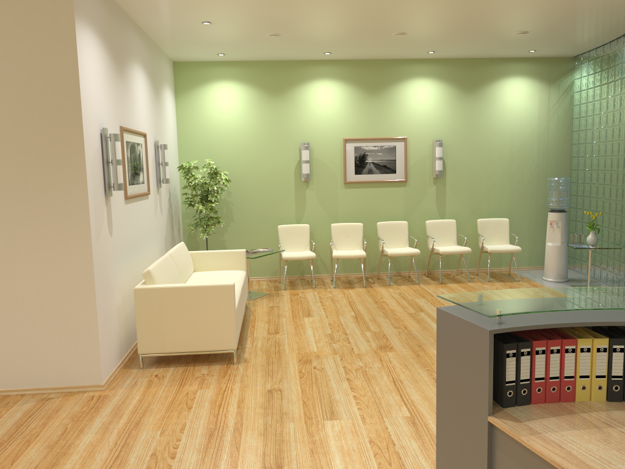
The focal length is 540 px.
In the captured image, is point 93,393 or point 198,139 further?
point 198,139

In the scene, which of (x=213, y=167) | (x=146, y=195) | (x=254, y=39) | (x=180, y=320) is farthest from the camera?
(x=213, y=167)

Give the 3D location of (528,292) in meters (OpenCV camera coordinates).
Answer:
(1.02, 0.27, 2.56)

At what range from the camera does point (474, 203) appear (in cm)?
861

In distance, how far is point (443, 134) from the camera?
27.7ft

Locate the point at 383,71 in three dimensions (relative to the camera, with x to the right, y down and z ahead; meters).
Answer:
(1.09, -2.49, 8.26)

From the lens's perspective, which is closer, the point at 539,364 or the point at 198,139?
the point at 539,364

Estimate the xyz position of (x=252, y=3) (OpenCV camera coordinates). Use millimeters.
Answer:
(-590, -2260, 5310)

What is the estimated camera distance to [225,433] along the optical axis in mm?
3609

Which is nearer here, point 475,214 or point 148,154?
point 148,154

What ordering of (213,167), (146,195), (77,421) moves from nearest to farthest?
(77,421) < (146,195) < (213,167)

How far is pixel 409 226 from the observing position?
858cm

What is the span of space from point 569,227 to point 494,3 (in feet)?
15.0

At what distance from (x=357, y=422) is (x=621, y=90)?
236 inches

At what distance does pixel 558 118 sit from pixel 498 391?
24.2 ft

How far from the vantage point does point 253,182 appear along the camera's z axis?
27.3 ft

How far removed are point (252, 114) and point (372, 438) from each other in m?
5.80

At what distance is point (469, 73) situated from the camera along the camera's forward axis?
8.35 metres

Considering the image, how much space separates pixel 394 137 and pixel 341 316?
10.9 feet

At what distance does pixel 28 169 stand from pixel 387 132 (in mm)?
5499

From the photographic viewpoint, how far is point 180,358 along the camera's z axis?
5083mm

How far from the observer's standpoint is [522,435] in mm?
2075

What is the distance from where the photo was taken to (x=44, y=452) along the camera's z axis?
342 centimetres
